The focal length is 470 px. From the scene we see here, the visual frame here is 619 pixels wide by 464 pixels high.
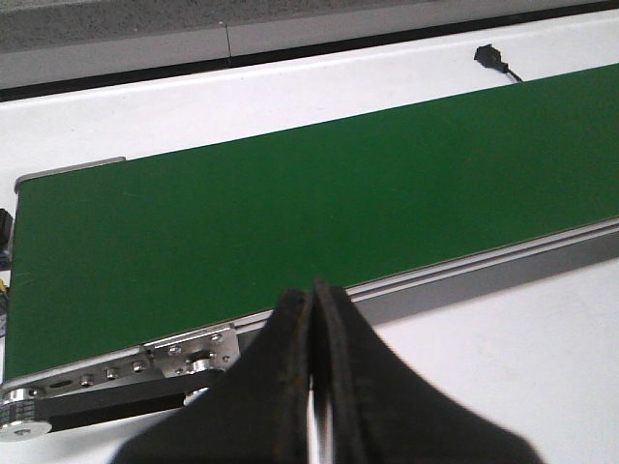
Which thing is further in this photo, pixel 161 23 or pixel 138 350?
pixel 161 23

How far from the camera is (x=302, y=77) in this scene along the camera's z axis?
0.529m

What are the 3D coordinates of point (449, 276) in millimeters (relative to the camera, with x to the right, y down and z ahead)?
(95, 46, 326)

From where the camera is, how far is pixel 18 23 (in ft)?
1.447

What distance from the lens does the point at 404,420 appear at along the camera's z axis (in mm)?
64

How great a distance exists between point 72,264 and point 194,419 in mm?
278

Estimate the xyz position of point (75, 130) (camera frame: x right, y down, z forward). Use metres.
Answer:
(-0.231, -0.079, 0.472)

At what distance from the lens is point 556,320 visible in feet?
1.187

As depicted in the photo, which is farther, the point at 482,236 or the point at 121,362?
the point at 482,236

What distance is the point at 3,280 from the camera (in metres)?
0.372

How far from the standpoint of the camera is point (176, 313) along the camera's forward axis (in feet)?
0.938

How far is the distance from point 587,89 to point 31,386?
1.535 ft

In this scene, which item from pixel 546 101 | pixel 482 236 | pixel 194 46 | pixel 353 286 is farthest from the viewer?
pixel 194 46

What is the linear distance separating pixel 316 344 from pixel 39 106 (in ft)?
1.612

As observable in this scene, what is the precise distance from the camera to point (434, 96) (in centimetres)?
51.3

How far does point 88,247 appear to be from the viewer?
1.027 ft

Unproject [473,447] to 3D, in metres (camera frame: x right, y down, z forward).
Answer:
(0.020, 0.029, 0.058)

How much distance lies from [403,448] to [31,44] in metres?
0.528

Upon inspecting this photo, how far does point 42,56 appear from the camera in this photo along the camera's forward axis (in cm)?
47.7

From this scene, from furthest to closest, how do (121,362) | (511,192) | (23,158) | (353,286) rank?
(23,158) > (511,192) > (353,286) > (121,362)

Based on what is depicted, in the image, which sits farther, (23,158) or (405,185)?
(23,158)

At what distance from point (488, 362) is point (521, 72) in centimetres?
35.1

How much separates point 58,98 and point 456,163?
408 millimetres
